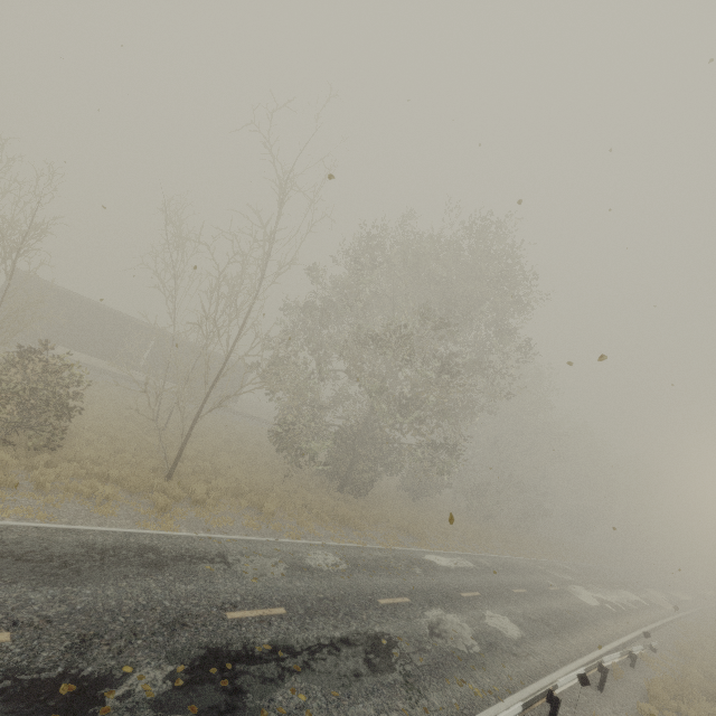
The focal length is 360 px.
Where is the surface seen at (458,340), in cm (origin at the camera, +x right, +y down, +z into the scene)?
(538, -93, 1922)

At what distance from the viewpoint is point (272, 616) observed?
812 centimetres

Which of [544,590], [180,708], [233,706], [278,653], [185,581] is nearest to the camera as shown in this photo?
[180,708]

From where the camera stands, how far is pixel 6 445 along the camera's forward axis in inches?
419

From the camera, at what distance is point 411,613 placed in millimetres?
10922

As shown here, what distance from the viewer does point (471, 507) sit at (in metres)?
34.3

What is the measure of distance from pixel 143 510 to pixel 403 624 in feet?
27.7

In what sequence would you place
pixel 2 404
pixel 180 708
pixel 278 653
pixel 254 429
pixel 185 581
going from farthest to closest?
pixel 254 429 > pixel 2 404 > pixel 185 581 > pixel 278 653 > pixel 180 708

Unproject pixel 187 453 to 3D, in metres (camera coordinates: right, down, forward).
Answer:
(-8.54, 4.79, 17.92)

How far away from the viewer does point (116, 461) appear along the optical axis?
42.9 feet

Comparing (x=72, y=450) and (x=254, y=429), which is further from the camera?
(x=254, y=429)

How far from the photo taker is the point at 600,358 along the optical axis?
9.23 ft

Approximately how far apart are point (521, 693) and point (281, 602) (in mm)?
6825

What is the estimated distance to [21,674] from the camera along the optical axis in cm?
486

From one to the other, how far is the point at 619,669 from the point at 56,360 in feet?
72.9

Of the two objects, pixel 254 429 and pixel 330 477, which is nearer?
pixel 330 477

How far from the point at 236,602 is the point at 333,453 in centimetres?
1421

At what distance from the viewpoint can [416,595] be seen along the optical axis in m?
12.3

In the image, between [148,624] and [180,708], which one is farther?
[148,624]

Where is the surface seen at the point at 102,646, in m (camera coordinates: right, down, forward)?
(-4.09, 4.61, 5.73)

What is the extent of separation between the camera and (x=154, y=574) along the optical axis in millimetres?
7957
